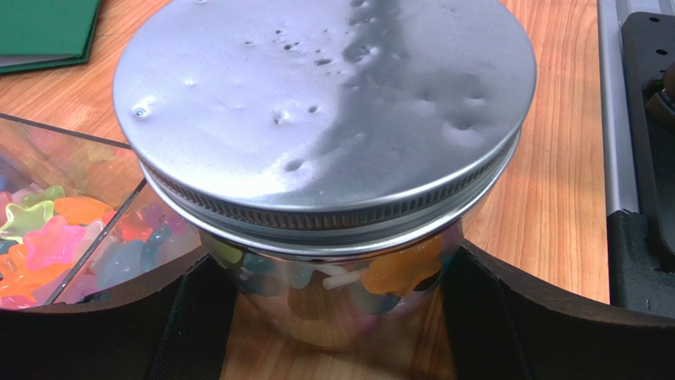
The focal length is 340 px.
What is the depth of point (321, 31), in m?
0.07
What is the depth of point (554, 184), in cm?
17.0
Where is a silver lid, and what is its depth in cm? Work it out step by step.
Position in the image: (319, 115)
Edges: (118, 119), (522, 119)
Span in the image = 522 - 118 = 404 px
Actual span ≈ 6.8 cm
Distance from the camera = focal length * actual span / span in the image = 340 * 6.8 / 404 = 5.7 cm
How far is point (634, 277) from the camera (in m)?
0.14
